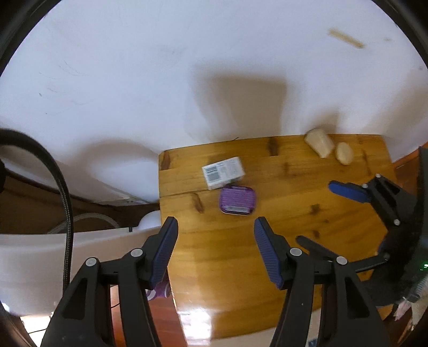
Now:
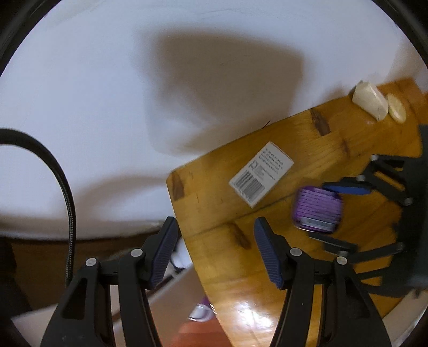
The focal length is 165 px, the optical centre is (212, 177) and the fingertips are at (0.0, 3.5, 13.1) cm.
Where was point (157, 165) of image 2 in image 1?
[158, 142]
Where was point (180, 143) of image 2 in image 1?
[180, 133]
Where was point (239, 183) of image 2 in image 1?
[207, 170]
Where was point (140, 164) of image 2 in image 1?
[150, 138]
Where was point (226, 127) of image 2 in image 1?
[211, 132]
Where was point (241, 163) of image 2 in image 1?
[213, 159]
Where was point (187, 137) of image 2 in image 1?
[187, 130]
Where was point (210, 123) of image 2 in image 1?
[202, 128]
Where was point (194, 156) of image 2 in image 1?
[184, 145]
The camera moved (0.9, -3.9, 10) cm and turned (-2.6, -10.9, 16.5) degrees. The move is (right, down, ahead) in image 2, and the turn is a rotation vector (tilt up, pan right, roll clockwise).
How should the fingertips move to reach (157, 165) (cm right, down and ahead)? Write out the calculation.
Match in image 1: (158, 142)
Lens distortion: too large to triangulate
Depth by eye ≈ 18.3 cm
Right of the camera ≈ -6.4 cm
Down from the camera ≈ -1.4 cm
Offset = (right, down, depth) - fingertips = (-6.4, -1.4, 18.3) - (0.0, 3.5, 13.1) = (-6.4, -4.9, 5.2) cm
Would closing now pinch that exact spot? no
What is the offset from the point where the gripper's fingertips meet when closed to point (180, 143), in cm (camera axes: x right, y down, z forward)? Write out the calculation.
Match in image 1: (180, 133)
Lens distortion: too large to triangulate
Depth by eye ≈ 16.1 cm
Right of the camera ≈ -3.2 cm
Down from the camera ≈ -3.5 cm
Offset = (right, down, depth) - fingertips = (-3.2, -3.5, 16.1) - (0.0, 3.5, 13.1) = (-3.2, -7.0, 3.0) cm
Would closing now pinch that exact spot? no
